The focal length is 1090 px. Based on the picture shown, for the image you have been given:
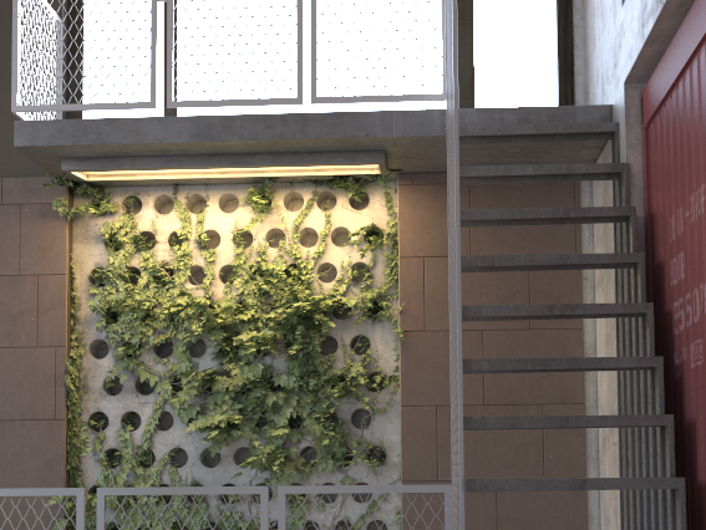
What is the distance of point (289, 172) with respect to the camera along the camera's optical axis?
292 inches

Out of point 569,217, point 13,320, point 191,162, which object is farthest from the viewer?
point 13,320

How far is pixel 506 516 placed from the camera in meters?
7.05

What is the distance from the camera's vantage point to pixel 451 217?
19.9 ft

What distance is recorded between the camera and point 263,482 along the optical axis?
738 cm

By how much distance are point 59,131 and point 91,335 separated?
4.98 ft

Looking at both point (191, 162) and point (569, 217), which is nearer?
point (569, 217)

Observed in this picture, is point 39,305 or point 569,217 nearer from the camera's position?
point 569,217

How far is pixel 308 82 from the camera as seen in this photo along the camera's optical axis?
311 inches

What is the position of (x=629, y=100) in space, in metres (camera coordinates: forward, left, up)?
(6.31, -1.56, 0.92)

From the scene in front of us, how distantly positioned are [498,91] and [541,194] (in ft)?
2.81

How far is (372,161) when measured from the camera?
23.0ft

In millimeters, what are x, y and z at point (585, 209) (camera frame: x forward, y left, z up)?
(6009, -1268, 295)

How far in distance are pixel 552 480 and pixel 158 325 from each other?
11.8ft

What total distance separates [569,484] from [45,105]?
13.3 feet

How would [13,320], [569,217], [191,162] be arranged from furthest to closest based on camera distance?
[13,320] > [191,162] > [569,217]

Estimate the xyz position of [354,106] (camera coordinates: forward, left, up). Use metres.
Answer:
(7.86, -0.01, 1.10)

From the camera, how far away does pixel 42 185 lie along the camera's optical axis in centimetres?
752

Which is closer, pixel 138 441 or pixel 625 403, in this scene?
pixel 625 403

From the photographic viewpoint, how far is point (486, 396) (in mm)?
7209

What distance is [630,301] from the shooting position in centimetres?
607

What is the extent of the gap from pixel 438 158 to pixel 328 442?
2.00 m

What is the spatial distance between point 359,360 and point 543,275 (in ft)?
4.50
